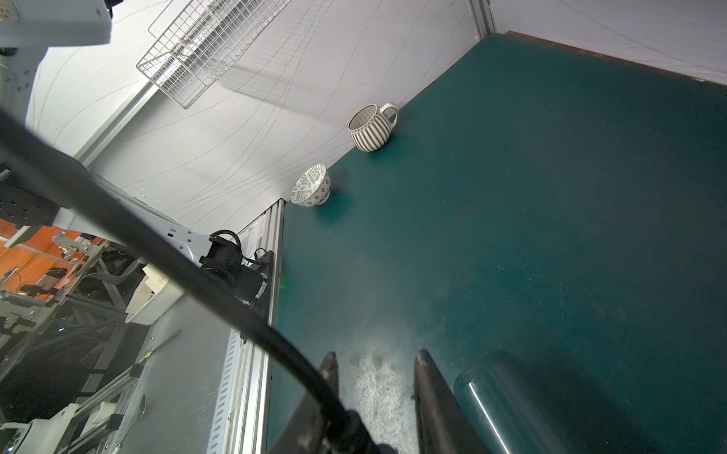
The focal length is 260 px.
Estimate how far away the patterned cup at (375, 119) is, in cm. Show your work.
Actual size ≈ 12.5 cm
Endpoints: (357, 146), (388, 103)
Size in pixels = √((388 − 357)² + (146 − 103)²) = 53 px
Distance from the camera = focal length × actual size ÷ size in pixels = 260 × 12.5 ÷ 53 = 61.3 cm
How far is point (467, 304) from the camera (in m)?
0.329
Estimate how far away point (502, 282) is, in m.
0.320
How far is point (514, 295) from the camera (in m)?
0.305
